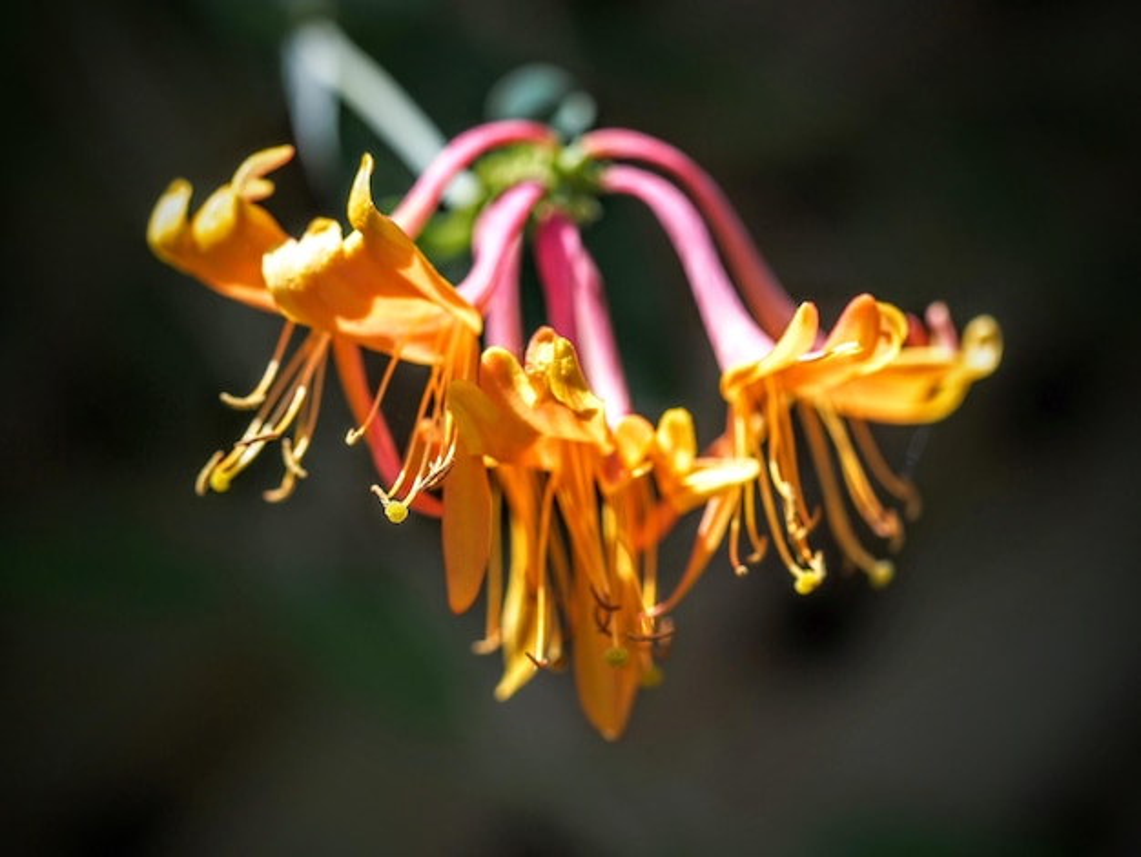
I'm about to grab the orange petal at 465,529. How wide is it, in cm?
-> 0.3 cm
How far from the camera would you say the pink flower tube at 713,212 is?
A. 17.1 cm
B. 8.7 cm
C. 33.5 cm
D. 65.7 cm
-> A.
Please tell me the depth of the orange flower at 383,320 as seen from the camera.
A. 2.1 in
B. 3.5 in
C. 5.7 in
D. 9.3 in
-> C.
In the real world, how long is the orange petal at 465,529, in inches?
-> 0.4 in
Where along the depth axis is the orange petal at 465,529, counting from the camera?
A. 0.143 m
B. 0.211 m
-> A.
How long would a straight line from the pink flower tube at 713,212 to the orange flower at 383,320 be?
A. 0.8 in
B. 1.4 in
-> B.
